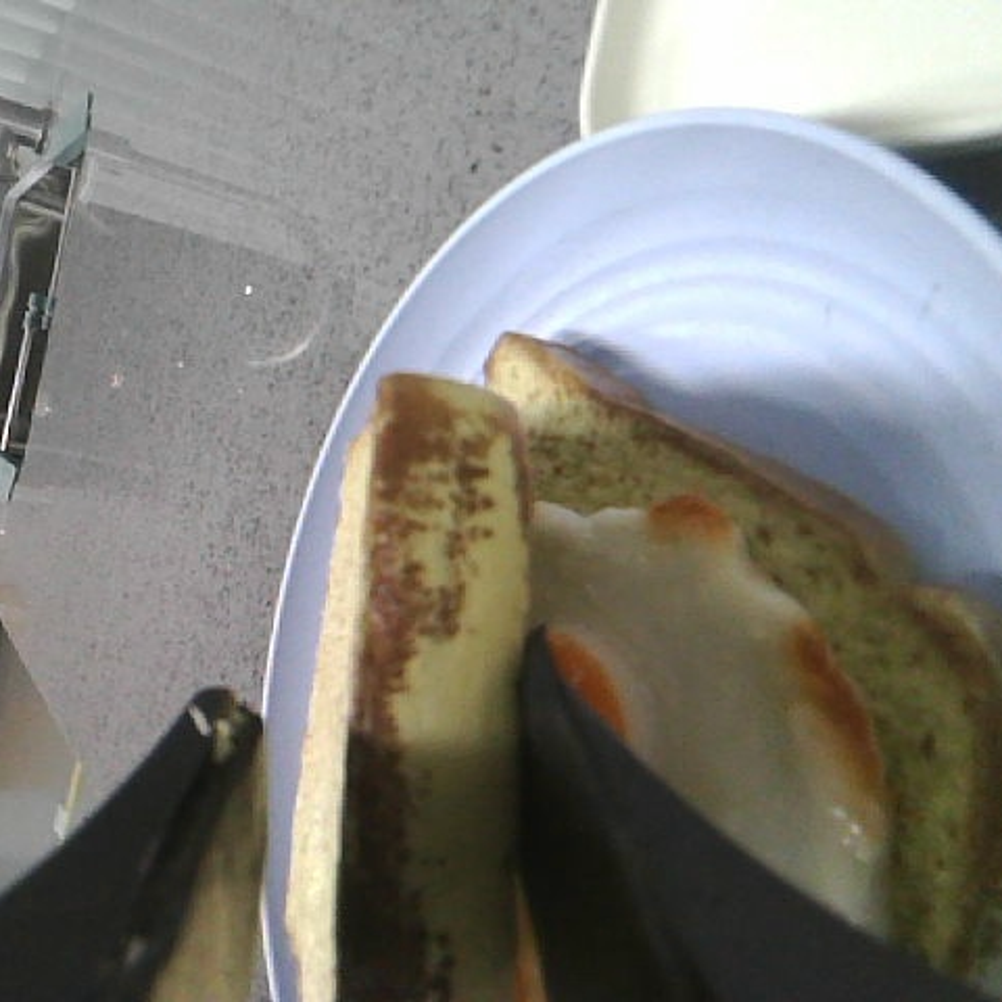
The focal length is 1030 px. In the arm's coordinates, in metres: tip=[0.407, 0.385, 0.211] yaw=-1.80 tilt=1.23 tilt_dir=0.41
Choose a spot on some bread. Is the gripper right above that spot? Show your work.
Bread: pixel (923, 658)
Where the gripper would land: (385, 759)
Error right in the image: about 0.028 m
Error up in the image: about 0.013 m
Image right, in the arm's axes = (cos(yaw), sin(yaw)) = (cos(-1.80), sin(-1.80)) = (-0.227, -0.974)
Image up, in the arm's axes = (-sin(yaw), cos(yaw)) = (0.974, -0.227)
Move = error right * image right + error up * image up = 0.028 * (-0.227, -0.974) + 0.013 * (0.974, -0.227) = (0.006, -0.030) m
Target = tip + move = (0.407, 0.385) + (0.006, -0.030) = (0.413, 0.355) m
Length of the move = sqrt(0.006^2 + (-0.030)^2) = 0.031 m
Lined up (within 0.02 m)? 0.031 >= 0.02, so no
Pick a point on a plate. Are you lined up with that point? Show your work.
Plate: pixel (785, 282)
Where the gripper would land: (385, 759)
Error right in the image: about 0.016 m
Error up in the image: about 0.084 m
Image right, in the arm's axes = (cos(yaw), sin(yaw)) = (cos(-1.80), sin(-1.80)) = (-0.227, -0.974)
Image up, in the arm's axes = (-sin(yaw), cos(yaw)) = (0.974, -0.227)
Move = error right * image right + error up * image up = 0.016 * (-0.227, -0.974) + 0.084 * (0.974, -0.227) = (0.078, -0.035) m
Target = tip + move = (0.407, 0.385) + (0.078, -0.035) = (0.485, 0.350) m
Length of the move = sqrt(0.078^2 + (-0.035)^2) = 0.085 m
Lined up (within 0.02 m)? 0.085 >= 0.02, so no
